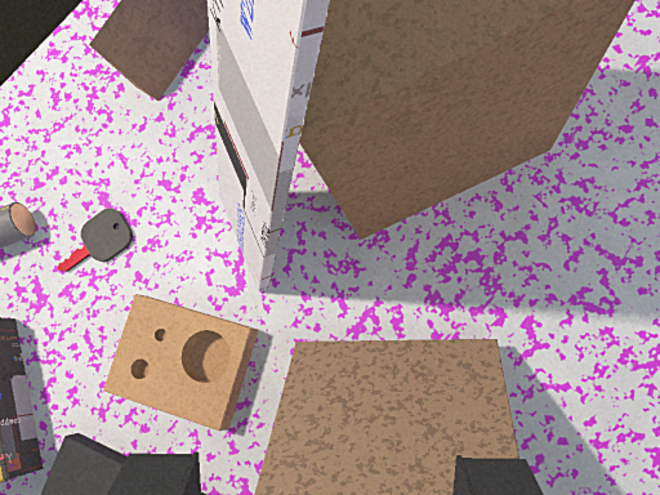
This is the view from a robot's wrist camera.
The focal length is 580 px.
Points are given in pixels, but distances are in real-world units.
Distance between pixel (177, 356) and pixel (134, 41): 166 millimeters
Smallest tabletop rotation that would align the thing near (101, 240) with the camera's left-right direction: 34 degrees
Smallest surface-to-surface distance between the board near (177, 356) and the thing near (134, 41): 111 millimeters
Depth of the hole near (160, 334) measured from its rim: 5 millimeters
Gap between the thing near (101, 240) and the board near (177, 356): 30 millimeters
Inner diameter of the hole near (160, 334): 6 millimeters
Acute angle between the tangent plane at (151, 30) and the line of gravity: 21 degrees
